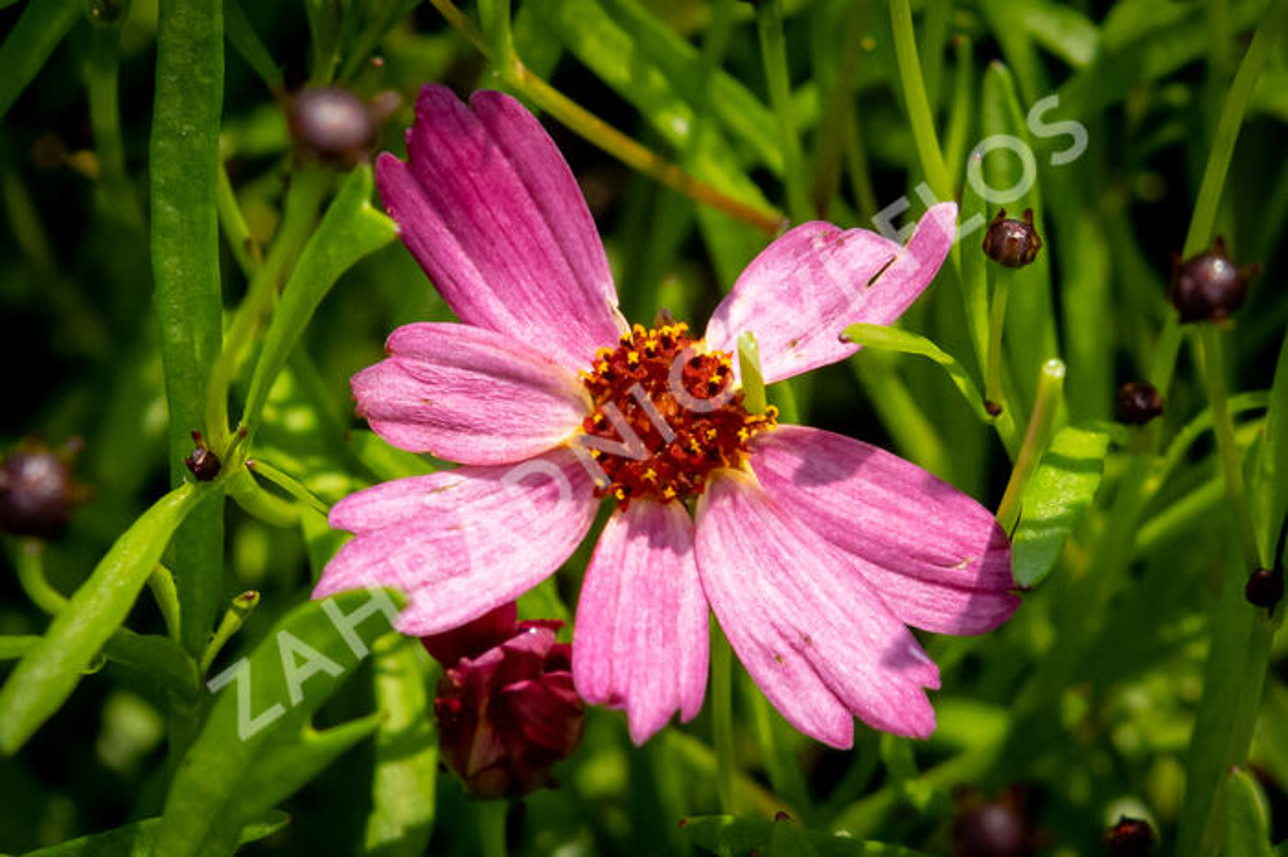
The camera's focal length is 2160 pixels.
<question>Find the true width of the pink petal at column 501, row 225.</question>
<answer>0.4in wide.</answer>
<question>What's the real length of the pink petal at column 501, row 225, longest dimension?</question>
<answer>I'd guess 0.7in.</answer>
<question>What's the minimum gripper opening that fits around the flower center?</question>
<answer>Looks like 0.4in.</answer>
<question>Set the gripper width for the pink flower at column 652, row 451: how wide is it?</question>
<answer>1.6in wide.</answer>
